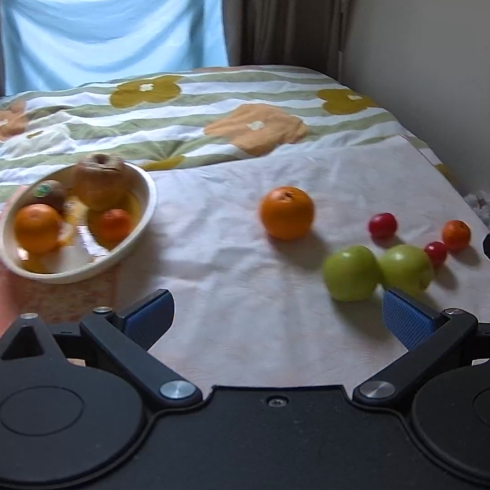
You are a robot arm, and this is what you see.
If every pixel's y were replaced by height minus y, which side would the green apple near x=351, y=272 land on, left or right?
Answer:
right
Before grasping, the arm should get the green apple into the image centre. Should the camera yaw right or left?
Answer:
right
